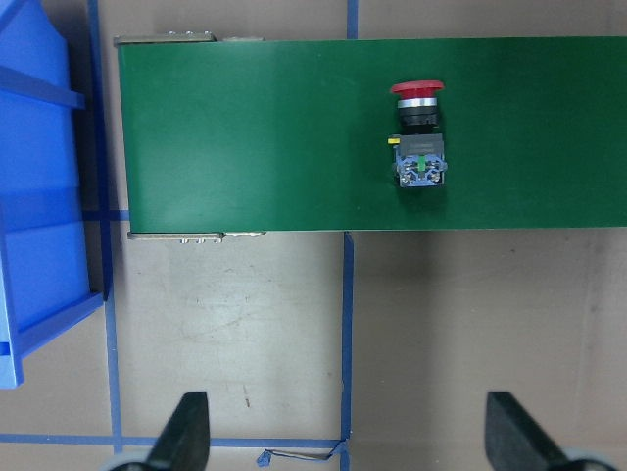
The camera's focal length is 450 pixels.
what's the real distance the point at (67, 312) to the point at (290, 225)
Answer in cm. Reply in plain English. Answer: The distance is about 21.2 cm.
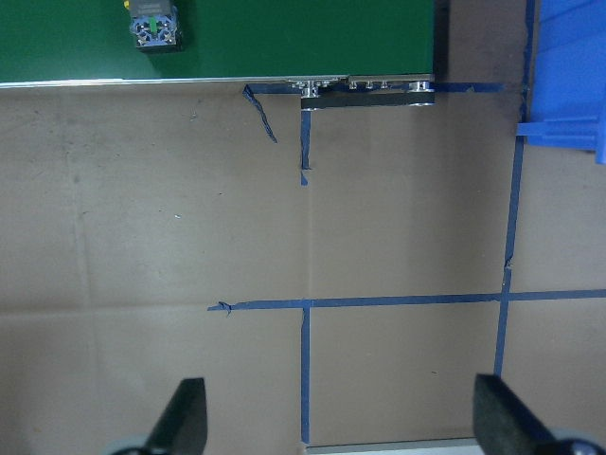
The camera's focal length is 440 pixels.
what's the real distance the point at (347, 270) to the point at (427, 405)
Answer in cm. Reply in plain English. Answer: The distance is about 20.7 cm.
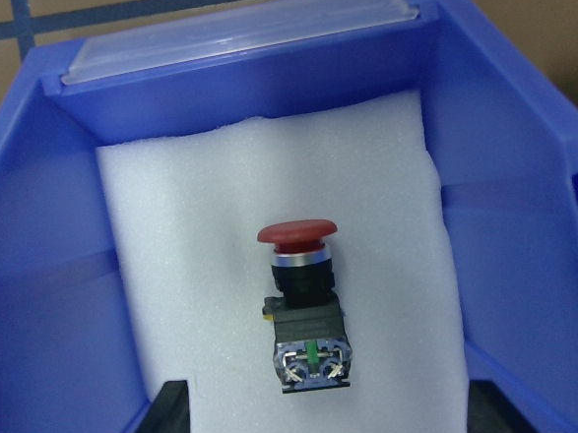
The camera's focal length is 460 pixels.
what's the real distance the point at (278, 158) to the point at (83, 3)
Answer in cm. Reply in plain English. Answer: The distance is about 14.8 cm.
